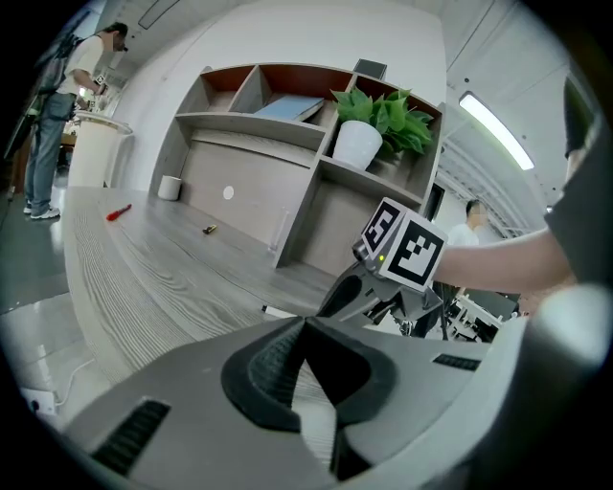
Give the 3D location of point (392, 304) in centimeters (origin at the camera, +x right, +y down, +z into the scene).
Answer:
(10.3, 7.5, 14.5)

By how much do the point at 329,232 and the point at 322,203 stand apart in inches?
3.54

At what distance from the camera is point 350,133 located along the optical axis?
26.1cm

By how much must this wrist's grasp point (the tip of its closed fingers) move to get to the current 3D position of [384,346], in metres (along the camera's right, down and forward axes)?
(0.030, -0.004, -0.056)

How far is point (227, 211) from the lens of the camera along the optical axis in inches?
19.21

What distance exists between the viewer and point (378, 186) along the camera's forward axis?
28.8cm

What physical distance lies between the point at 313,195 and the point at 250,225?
0.781 ft

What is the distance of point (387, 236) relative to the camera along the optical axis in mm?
129

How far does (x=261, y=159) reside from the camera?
0.437 metres

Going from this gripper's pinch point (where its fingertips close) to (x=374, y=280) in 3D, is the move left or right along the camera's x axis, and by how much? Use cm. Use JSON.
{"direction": "right", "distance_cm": 7.4}

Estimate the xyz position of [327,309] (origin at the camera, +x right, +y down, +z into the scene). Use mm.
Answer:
(35, 106, 208)

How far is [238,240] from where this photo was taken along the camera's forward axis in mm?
400

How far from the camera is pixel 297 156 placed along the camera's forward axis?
15.82 inches

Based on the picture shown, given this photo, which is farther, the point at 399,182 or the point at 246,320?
the point at 399,182

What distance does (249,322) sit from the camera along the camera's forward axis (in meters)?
0.160

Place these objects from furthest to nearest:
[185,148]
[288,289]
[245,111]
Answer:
[185,148] → [245,111] → [288,289]

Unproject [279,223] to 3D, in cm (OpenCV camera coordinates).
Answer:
(-7.8, -5.4, 44.4)

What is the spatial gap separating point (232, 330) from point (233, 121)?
51.8cm

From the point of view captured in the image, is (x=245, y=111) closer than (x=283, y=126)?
No

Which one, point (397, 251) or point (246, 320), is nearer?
point (397, 251)

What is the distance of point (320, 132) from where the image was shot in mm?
279

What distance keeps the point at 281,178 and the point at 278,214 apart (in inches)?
4.61

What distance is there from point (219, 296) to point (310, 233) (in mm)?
315

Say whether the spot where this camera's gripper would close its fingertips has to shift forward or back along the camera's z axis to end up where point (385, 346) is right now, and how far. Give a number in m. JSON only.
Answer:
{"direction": "back", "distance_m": 0.056}

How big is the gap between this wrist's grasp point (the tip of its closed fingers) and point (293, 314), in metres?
0.117

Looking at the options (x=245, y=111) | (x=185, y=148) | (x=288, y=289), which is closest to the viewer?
(x=288, y=289)

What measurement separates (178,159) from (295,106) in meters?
0.533
